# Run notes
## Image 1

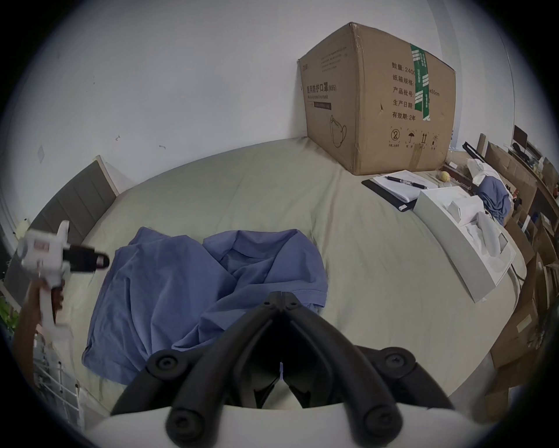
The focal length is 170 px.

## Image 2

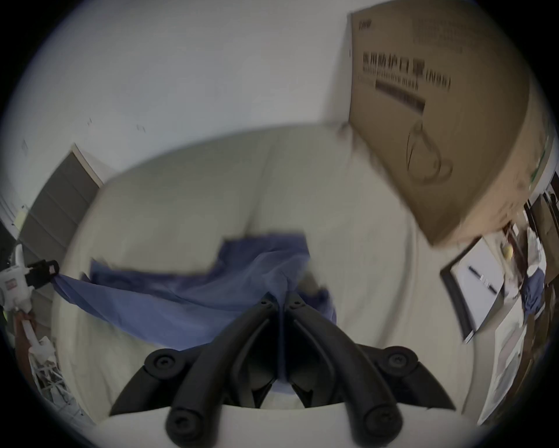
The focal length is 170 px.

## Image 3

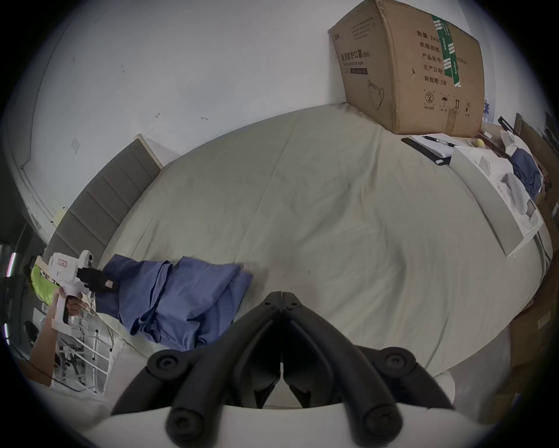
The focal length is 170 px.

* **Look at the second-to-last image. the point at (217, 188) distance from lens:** 34.7 cm
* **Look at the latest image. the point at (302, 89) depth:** 77.7 cm
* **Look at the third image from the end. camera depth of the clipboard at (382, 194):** 39.2 cm
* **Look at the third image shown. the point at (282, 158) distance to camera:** 47.2 cm
